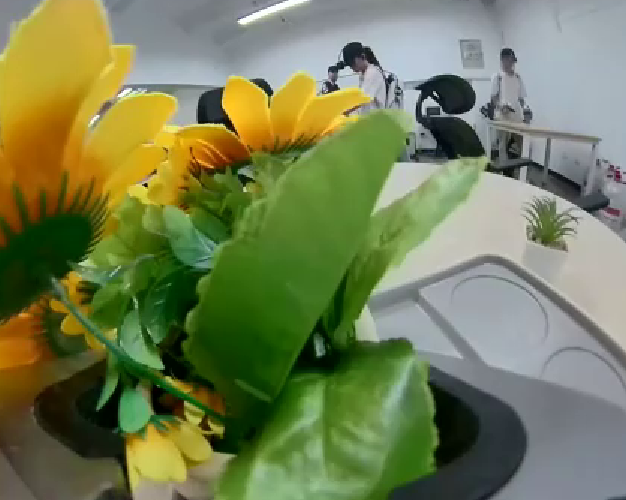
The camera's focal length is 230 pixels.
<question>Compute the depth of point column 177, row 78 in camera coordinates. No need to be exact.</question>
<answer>3.0 meters</answer>
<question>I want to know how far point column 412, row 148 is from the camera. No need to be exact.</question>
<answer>4.6 meters</answer>
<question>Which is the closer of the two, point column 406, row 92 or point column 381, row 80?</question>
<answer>point column 381, row 80</answer>
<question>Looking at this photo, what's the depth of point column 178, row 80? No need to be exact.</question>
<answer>3.1 meters</answer>
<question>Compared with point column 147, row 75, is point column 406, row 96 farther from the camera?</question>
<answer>yep</answer>
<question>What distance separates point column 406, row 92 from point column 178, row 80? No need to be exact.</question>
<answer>4.5 meters</answer>
